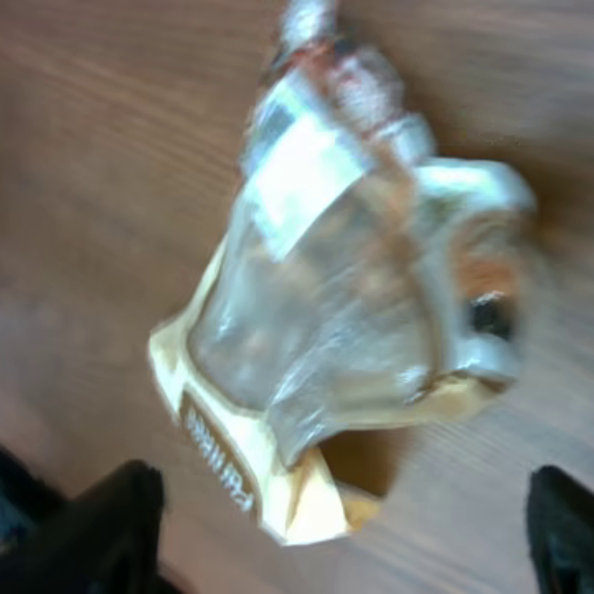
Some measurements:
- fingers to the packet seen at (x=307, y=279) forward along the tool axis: 90 millimetres
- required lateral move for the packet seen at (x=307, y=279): left
